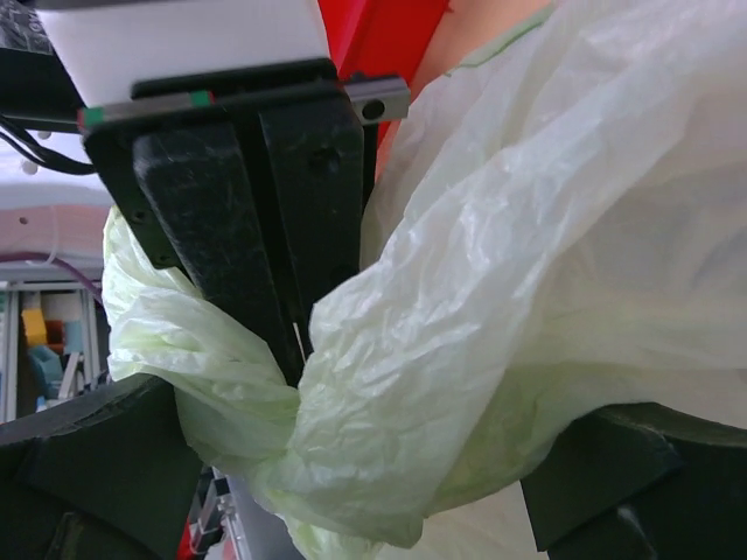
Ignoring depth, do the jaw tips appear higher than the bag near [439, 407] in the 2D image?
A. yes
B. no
A
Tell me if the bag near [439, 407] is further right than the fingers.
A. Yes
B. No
A
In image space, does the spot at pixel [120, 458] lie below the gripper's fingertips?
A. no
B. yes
B
